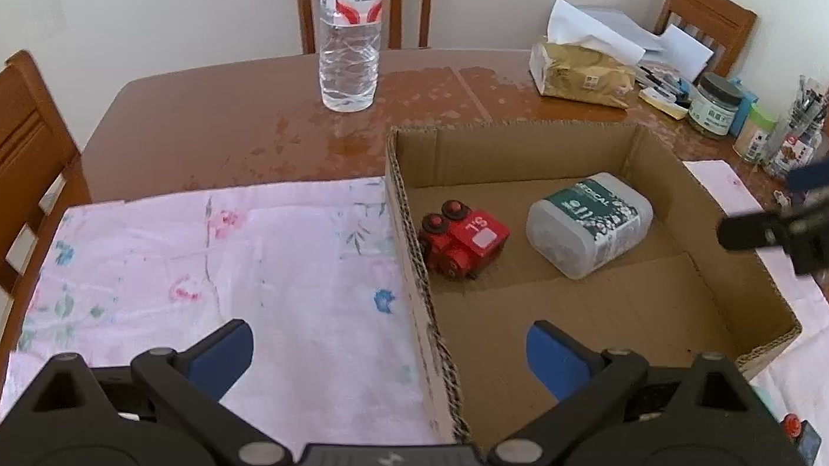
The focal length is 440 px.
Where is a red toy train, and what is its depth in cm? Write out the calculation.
Position in the image: (461, 238)
Opposite edges: (445, 274), (473, 209)
Apparent span = sqrt((473 - 445)^2 + (274 - 209)^2) = 71 px
True span ≈ 5.1 cm
Distance = focal length * true span / apparent span = 440 * 5.1 / 71 = 31.6 cm
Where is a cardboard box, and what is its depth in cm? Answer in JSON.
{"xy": [677, 297], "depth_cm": 28.5}
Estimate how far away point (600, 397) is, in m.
0.073
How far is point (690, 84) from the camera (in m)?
0.583
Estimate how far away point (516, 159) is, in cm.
36.7
